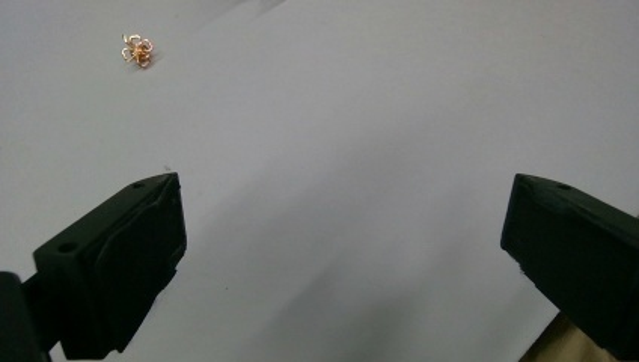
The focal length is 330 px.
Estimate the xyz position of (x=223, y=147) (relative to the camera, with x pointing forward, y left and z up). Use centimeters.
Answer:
(17.6, 5.2, 1.8)

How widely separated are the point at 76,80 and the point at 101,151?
65 millimetres

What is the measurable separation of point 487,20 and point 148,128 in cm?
21.2

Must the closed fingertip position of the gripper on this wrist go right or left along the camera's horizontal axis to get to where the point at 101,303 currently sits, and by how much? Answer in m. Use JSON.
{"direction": "left", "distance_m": 0.049}

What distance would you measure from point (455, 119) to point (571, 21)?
0.334 ft

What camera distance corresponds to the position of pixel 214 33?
21.5 cm

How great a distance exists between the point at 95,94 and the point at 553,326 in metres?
0.267

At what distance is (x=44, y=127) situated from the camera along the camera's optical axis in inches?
7.65

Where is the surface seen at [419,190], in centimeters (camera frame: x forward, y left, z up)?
(15.5, -4.7, -0.4)

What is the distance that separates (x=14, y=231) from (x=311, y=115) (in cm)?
16.3

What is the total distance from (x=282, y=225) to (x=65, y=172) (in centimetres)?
12.7

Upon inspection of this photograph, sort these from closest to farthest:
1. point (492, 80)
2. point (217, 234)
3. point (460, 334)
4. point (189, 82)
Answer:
point (460, 334), point (217, 234), point (492, 80), point (189, 82)

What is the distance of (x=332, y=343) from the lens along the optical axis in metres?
0.130

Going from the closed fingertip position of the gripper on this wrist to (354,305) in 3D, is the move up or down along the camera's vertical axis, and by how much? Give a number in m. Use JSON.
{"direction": "down", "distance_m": 0.050}

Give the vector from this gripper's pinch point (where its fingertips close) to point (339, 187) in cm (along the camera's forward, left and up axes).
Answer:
(4.8, 0.0, -0.1)

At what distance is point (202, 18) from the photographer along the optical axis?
22.3 centimetres

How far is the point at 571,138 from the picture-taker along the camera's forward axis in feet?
0.523

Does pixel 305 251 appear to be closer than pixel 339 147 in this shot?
Yes

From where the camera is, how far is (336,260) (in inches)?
5.69

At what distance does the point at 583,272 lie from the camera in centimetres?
7.0

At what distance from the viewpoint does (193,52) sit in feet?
0.689

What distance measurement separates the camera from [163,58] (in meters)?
0.210

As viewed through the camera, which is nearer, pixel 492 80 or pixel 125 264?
pixel 125 264

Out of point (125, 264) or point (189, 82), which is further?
point (189, 82)

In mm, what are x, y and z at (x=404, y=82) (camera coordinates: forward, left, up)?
(183, -48, 56)

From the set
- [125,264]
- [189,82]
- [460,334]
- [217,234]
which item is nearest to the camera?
[125,264]

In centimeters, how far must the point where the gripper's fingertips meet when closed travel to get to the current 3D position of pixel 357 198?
4.6
